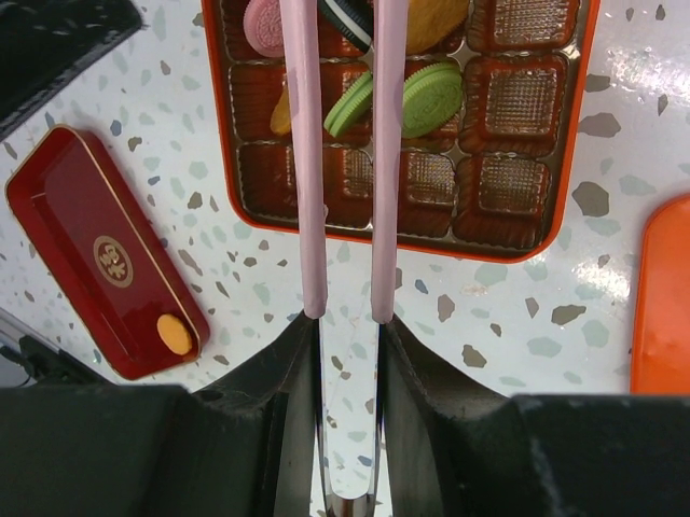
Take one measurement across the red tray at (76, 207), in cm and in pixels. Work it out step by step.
Real span ≈ 24.0 cm
Edges: (38, 145), (171, 366)
Apparent span = √((171 − 38)² + (366 − 145)²) = 258 px
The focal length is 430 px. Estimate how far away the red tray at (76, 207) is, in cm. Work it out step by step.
Distance from the camera = focal length × real span ÷ apparent span = 430 × 24.0 ÷ 258 = 40.0 cm
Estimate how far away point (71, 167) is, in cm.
39.9
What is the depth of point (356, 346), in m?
0.33
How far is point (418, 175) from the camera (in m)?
0.25
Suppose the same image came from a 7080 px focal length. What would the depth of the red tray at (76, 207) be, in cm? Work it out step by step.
Distance from the camera = focal length × real span ÷ apparent span = 7080 × 24.0 ÷ 258 = 658.6 cm
